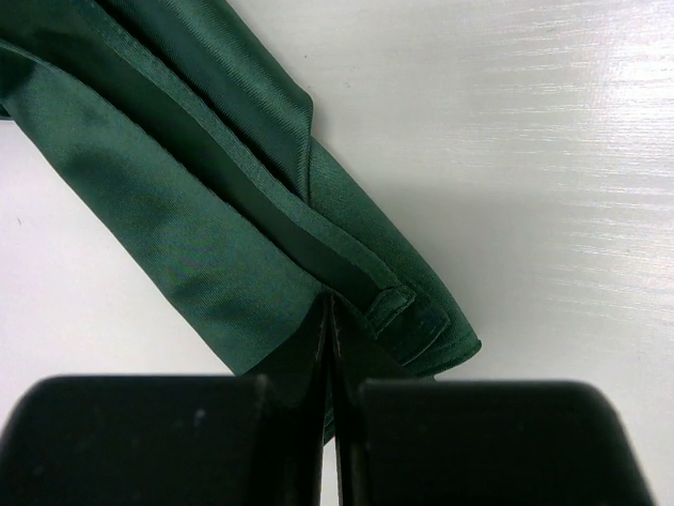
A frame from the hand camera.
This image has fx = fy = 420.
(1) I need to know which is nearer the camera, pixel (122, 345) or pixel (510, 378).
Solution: Comparing pixel (122, 345) and pixel (510, 378), the smaller distance from the camera belongs to pixel (510, 378).
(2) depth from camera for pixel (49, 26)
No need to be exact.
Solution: The z-distance from the camera to pixel (49, 26) is 151 mm.
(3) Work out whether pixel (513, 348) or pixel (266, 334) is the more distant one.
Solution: Of pixel (513, 348) and pixel (266, 334), the one farther from the camera is pixel (266, 334).
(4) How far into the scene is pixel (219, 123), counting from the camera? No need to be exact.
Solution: Along the camera's viewing axis, pixel (219, 123) is 135 mm out.
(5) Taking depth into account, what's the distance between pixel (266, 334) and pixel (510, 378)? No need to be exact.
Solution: From pixel (266, 334) to pixel (510, 378) it is 85 mm.
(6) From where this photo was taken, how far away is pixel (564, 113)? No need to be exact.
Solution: From the viewpoint of this photo, pixel (564, 113) is 107 mm away.
